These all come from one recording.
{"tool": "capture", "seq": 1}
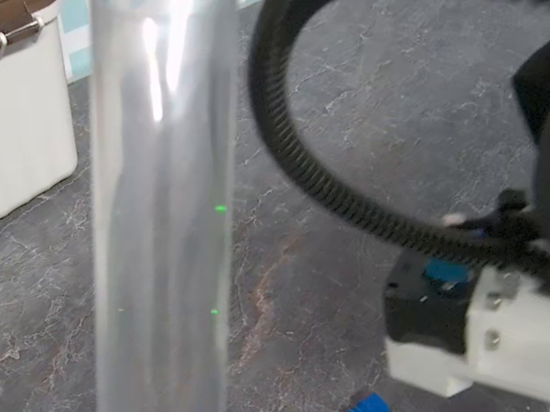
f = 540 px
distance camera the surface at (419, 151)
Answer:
484 mm
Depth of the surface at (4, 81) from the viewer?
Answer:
319 mm
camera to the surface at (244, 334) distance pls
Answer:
334 mm
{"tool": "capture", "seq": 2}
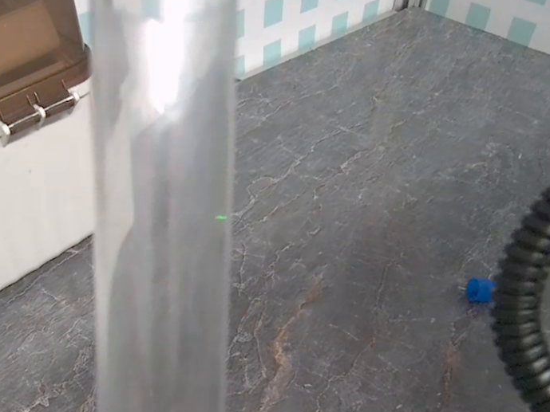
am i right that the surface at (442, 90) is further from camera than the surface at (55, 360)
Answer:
yes
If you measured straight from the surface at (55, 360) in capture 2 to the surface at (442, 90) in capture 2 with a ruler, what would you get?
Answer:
500 mm
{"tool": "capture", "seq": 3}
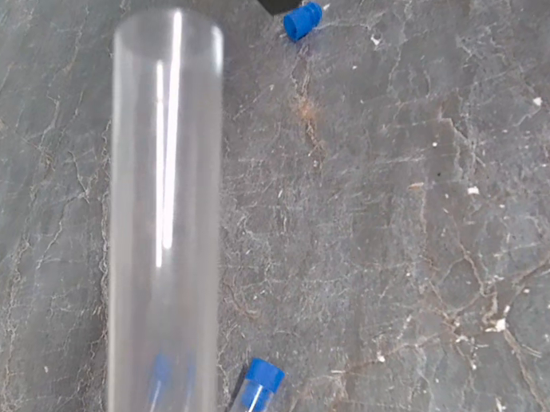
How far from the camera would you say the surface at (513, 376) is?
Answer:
231 mm
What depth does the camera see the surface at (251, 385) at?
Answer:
241 mm
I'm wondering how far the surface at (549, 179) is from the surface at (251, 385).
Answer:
157 mm
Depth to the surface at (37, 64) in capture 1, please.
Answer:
334 mm
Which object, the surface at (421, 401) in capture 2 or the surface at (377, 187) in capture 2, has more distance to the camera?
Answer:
the surface at (377, 187) in capture 2
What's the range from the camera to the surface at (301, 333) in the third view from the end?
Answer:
340 mm
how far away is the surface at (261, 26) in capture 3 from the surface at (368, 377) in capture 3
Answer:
237 mm
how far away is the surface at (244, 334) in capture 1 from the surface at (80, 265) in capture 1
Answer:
125 mm
